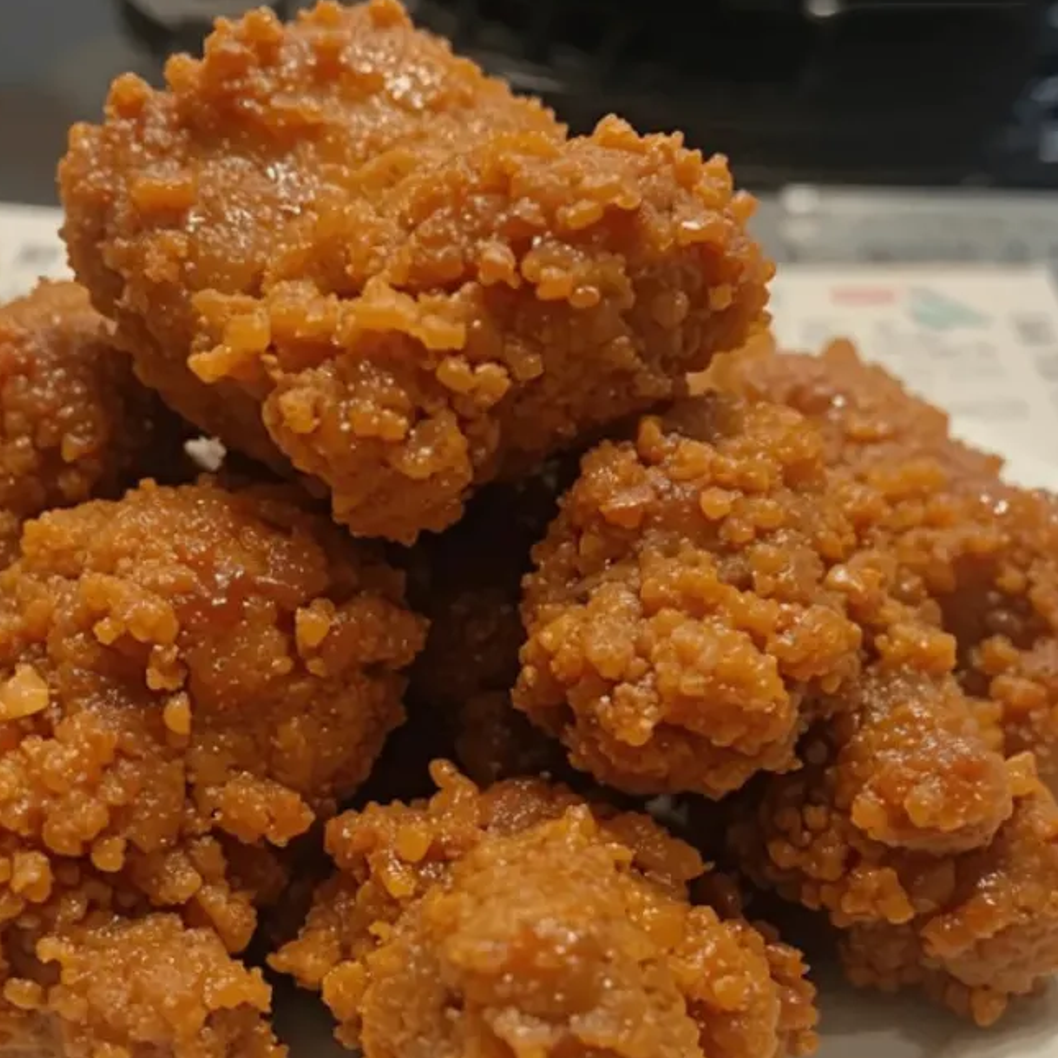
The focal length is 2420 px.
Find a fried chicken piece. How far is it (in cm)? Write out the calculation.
Pixel: (394, 259)
Endpoints: (59, 191), (748, 328)
Size in pixels = √((748 - 59)² + (328 - 191)²) = 702 px
True size ≈ 9.0 cm
Distance from the camera = focal length · true size / size in pixels = 2420 · 9.0 / 702 = 31.0 cm
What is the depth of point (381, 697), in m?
0.320
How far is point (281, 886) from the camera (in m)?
0.320
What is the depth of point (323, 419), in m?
0.300
